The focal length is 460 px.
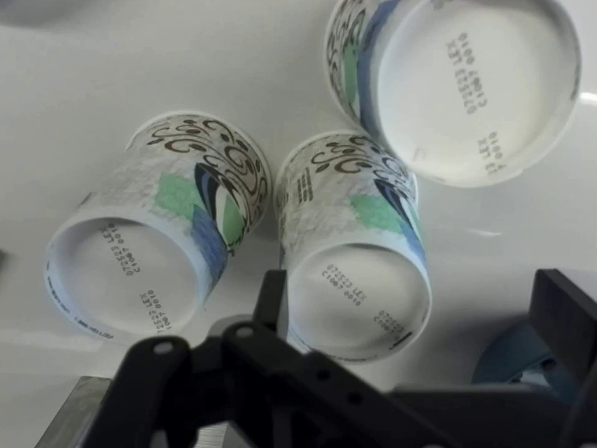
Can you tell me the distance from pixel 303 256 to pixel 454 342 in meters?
0.20

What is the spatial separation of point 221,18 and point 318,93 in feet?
0.21

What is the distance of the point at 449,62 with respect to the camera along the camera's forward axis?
133 millimetres

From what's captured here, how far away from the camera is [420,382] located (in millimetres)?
346

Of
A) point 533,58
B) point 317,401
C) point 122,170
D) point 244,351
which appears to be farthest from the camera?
point 122,170

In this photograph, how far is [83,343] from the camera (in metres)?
0.34

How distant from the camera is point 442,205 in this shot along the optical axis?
279mm

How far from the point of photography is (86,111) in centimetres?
26.5

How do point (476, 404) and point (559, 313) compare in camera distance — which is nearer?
point (476, 404)

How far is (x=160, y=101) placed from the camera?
260 mm

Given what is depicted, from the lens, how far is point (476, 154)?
143 millimetres

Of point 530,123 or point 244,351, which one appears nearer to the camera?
point 244,351

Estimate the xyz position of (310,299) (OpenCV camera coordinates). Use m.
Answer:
(0.005, 0.029, 0.178)

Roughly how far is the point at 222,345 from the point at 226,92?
17.7 cm

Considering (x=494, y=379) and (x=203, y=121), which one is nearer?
(x=203, y=121)

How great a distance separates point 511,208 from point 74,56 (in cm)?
26.6

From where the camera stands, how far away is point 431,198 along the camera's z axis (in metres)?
0.28

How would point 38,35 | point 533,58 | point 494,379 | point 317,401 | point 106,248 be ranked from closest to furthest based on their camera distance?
point 317,401, point 533,58, point 106,248, point 38,35, point 494,379

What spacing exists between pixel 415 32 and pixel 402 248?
7.6cm

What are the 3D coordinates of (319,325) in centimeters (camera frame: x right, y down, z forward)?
(0.9, 4.1, 18.2)

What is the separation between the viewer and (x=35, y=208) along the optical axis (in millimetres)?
295

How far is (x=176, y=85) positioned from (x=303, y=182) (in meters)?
0.09

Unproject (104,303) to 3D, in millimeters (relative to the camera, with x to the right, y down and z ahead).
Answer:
(-77, 32, 187)
